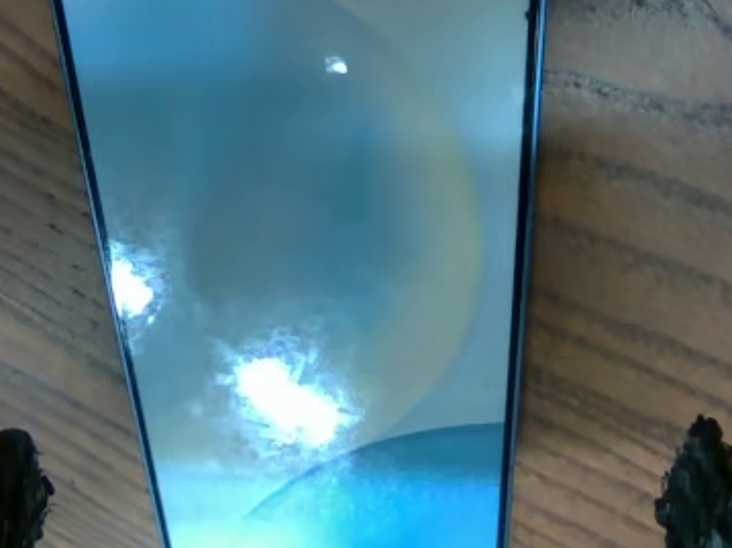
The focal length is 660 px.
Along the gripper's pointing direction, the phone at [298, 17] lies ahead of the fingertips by 0.034 meters.
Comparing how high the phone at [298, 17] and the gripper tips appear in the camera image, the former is higher.
